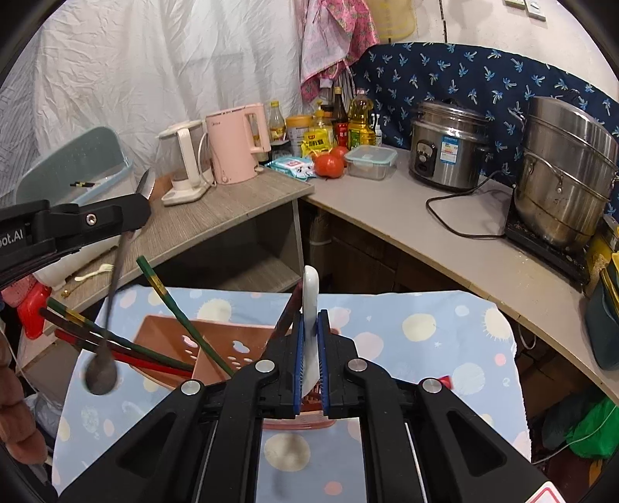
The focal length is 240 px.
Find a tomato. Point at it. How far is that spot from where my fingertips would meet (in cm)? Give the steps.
Where the fingertips would meet: pixel (313, 326), depth ≈ 12.9 cm
Tomato: pixel (329, 166), depth ≈ 69.0 cm
Forward = object depth - fingertip depth = 69.0 - 12.9 = 56.1 cm
Right of the fingertips ≈ 5.5 cm
Down from the fingertips ≈ -32.0 cm
Straight-line distance = sqrt(forward^2 + right^2 + down^2) = sqrt(56.1^2 + 5.5^2 + (-32.0)^2) = 64.8 cm
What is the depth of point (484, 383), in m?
0.218
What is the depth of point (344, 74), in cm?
85.2
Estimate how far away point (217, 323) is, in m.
0.187
